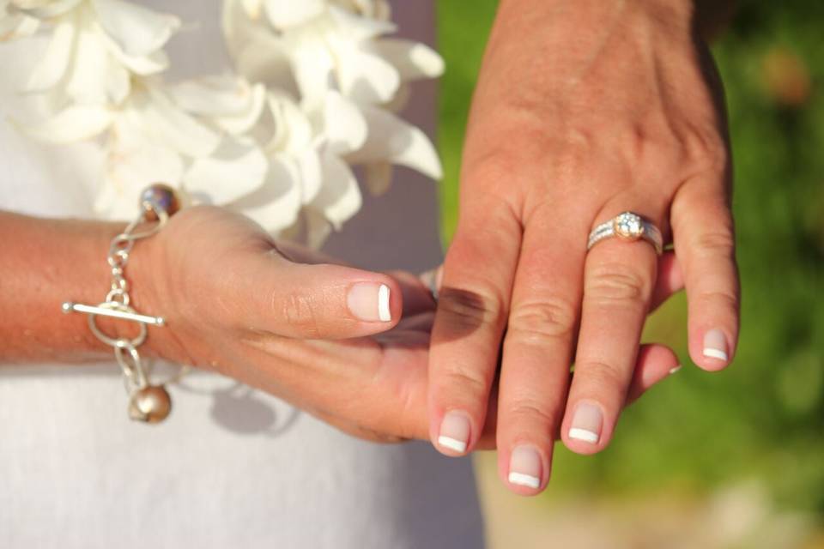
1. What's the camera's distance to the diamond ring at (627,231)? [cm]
The diamond ring at (627,231) sits about 47.9 cm away.
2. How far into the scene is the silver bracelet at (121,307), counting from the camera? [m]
0.458 m.
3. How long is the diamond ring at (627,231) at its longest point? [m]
0.020 m.
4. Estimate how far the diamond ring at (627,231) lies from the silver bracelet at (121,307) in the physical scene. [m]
approx 0.145 m
